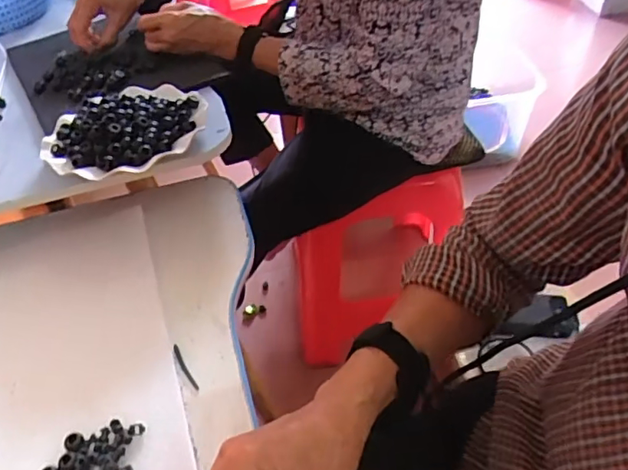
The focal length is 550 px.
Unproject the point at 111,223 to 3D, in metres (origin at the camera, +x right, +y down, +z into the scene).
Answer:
(-0.241, -0.013, 0.636)

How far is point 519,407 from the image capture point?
492 millimetres

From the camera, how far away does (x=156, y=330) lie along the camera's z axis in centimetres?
52.2

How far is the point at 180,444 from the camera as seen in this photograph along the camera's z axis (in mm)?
436

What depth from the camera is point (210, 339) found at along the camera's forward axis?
20.44 inches

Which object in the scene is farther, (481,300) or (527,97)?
(527,97)

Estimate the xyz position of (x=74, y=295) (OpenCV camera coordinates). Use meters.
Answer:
(-0.252, 0.064, 0.560)

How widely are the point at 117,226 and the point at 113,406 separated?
241 mm

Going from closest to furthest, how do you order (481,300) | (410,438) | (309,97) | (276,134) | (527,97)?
(481,300), (410,438), (309,97), (527,97), (276,134)

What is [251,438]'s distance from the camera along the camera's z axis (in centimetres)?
33.2

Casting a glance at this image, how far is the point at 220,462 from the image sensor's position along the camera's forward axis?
335mm

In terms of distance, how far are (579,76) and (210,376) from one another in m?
2.276

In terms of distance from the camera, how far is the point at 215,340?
518 millimetres

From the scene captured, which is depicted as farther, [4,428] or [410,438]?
[410,438]

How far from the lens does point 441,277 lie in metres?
0.429

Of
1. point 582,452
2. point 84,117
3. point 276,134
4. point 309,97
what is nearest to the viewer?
point 582,452

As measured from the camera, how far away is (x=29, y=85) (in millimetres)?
760

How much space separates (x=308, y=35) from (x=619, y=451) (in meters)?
0.726

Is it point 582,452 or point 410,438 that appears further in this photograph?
point 410,438

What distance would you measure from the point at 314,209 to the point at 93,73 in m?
0.385

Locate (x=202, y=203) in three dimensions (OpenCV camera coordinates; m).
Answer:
(-0.136, -0.039, 0.656)

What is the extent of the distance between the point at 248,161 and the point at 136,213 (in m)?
0.530

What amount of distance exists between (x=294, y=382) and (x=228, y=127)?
91.0cm
